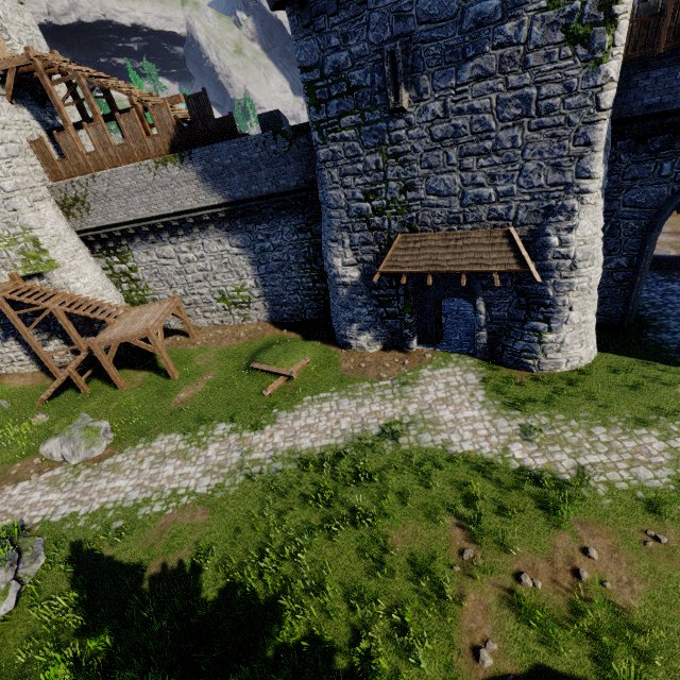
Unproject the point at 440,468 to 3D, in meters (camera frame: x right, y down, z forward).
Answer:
(3.31, 4.22, 11.22)

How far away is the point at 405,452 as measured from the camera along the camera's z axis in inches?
473

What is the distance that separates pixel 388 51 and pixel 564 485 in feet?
47.5

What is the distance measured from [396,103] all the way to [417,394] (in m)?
10.8

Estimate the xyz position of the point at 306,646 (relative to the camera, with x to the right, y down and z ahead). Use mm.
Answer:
(-784, 7184, 7969)

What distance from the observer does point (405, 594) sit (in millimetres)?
8453

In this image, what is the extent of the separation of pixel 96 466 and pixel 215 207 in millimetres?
13369

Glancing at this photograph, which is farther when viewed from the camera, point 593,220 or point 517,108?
point 593,220

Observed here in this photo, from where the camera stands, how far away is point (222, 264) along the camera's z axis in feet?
66.1

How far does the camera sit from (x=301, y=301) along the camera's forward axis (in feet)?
67.6

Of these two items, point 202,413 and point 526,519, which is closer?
point 526,519

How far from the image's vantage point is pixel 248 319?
72.3ft

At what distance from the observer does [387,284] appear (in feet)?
51.9

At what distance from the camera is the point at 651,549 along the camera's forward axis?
325 inches

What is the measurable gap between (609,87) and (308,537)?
50.7 ft

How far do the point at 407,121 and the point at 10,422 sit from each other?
79.9 feet

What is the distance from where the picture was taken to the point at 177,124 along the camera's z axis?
1700cm

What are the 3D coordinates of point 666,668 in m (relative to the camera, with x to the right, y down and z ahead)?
(6.35, 6.39, 6.61)

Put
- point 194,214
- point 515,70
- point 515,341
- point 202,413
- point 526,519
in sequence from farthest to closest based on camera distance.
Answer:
point 194,214, point 202,413, point 515,341, point 515,70, point 526,519

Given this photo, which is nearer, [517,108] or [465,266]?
[517,108]

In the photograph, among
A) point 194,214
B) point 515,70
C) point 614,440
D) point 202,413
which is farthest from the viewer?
point 194,214

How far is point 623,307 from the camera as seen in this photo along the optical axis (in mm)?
15180

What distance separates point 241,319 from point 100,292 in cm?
819
